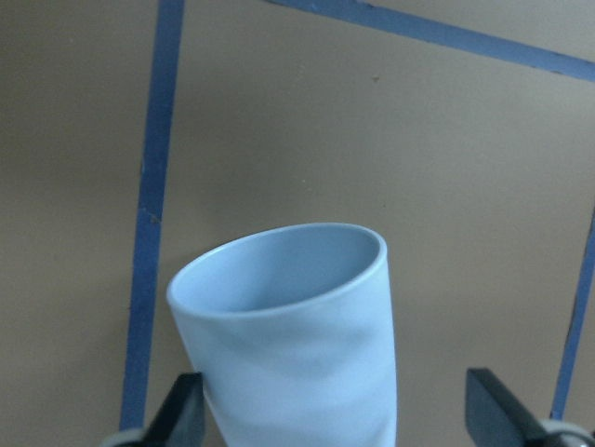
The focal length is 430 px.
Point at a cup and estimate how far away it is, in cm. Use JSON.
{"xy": [297, 345], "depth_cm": 13.2}
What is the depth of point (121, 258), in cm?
17.9
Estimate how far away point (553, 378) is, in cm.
25.3
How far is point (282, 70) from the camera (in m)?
0.185
